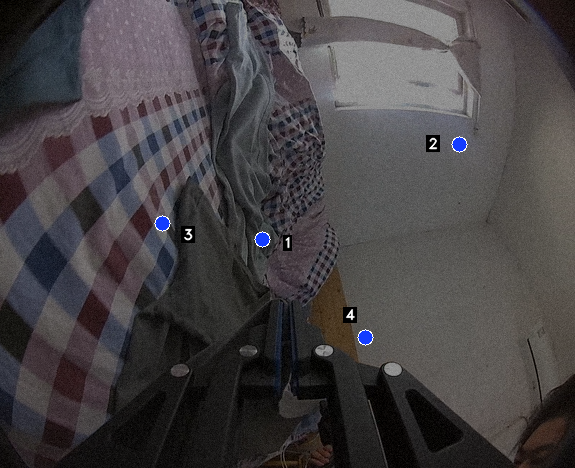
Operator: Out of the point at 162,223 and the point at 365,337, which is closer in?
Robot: The point at 162,223
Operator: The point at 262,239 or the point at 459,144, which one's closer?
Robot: The point at 262,239
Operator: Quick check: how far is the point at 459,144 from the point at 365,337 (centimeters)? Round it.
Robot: About 167 centimeters
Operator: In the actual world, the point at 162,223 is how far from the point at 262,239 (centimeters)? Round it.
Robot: About 53 centimeters
